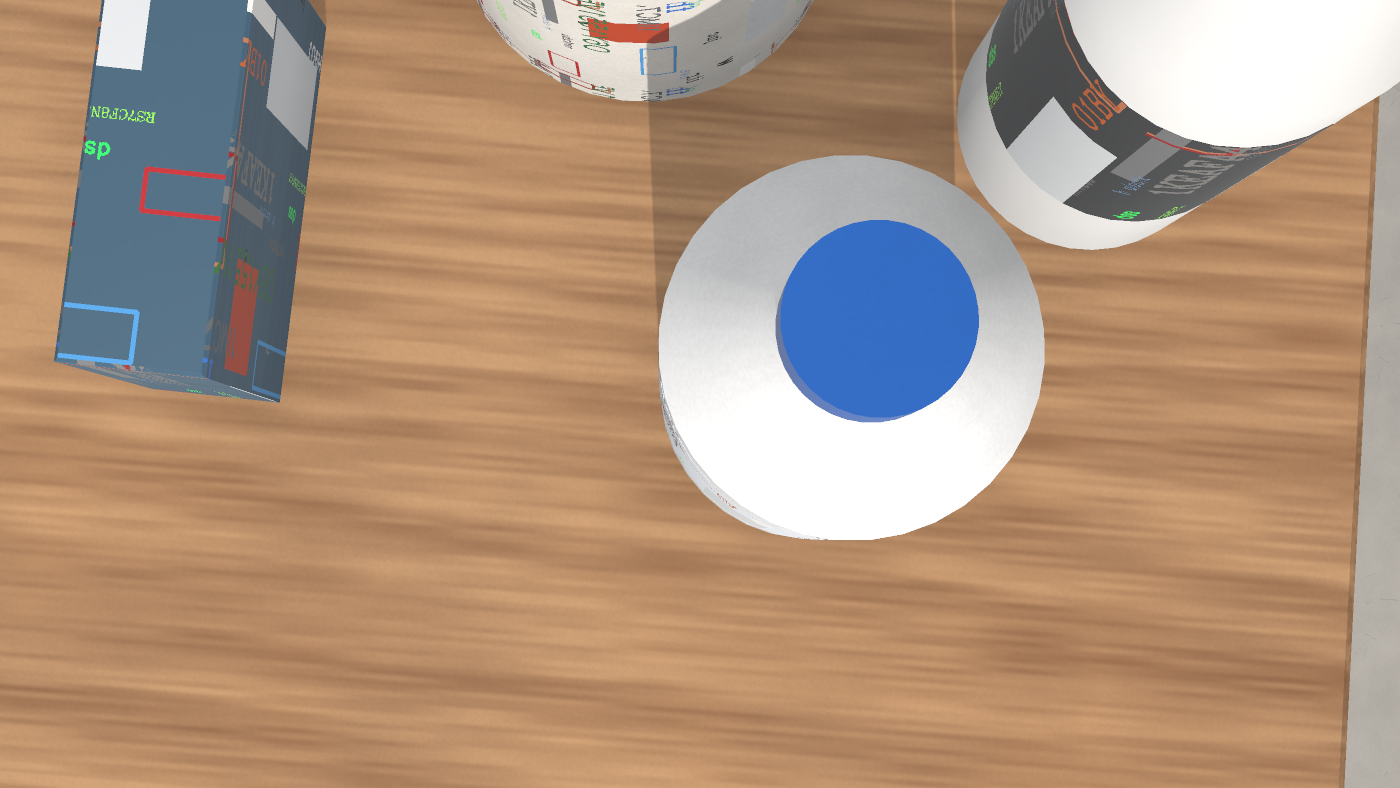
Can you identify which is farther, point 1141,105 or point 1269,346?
point 1269,346

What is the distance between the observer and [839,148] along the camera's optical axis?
0.432 metres

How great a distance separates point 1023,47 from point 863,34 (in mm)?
86

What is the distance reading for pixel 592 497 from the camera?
0.425 metres

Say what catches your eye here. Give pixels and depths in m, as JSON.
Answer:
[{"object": "box", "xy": [192, 194], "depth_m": 0.358}]

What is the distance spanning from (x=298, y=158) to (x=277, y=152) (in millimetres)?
21

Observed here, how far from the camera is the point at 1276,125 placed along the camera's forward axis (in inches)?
11.79

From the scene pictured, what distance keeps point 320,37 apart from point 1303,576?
25.1cm

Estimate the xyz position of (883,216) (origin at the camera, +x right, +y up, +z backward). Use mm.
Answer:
(30, 29, -312)

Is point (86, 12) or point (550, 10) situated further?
point (86, 12)

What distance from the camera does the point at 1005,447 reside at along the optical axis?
32.6 cm

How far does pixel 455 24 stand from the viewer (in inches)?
17.03

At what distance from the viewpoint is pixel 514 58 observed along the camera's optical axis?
1.418 feet

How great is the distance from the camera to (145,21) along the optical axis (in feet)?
1.183

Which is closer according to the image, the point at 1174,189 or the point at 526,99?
the point at 1174,189

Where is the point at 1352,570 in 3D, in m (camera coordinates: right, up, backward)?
(0.147, -0.040, -0.428)

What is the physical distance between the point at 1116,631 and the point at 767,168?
0.130 m

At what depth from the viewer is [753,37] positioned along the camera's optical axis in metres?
0.397
